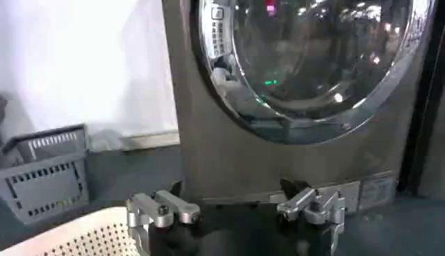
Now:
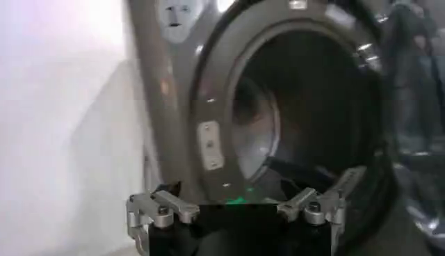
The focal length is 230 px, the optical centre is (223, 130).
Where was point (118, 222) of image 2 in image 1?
[151, 113]
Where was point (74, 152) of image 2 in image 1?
[116, 49]
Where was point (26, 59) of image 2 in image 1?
out of view
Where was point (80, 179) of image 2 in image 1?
[121, 73]
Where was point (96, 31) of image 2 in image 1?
out of view
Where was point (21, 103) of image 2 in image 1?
out of view
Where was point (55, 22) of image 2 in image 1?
out of view
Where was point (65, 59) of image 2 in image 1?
out of view
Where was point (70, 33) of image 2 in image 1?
out of view
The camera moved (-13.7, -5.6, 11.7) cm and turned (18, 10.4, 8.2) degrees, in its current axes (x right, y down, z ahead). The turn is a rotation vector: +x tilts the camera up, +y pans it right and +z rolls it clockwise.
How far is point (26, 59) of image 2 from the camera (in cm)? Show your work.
In image 1: out of view, so can't triangulate
Depth ≈ 99.8 cm
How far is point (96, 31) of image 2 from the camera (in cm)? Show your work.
In image 1: out of view, so can't triangulate
Depth ≈ 107.4 cm
